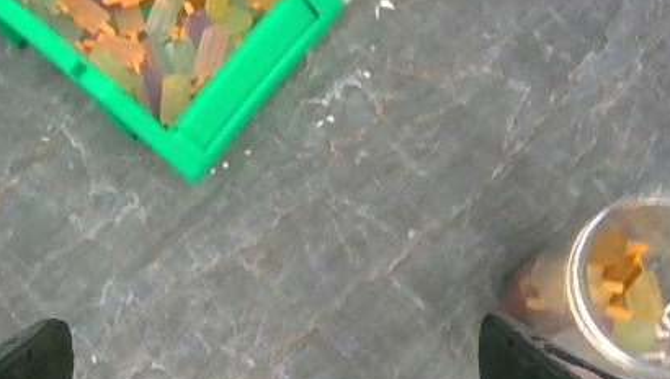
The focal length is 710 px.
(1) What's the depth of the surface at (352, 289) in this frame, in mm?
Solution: 355 mm.
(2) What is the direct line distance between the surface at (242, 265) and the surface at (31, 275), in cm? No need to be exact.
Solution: Approximately 11 cm.
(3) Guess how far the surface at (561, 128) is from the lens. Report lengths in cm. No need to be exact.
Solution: 38 cm.
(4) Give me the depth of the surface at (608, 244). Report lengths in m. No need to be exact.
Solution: It's about 0.30 m away.
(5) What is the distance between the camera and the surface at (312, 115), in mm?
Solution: Looks like 381 mm.
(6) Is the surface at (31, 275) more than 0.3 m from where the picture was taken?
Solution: yes
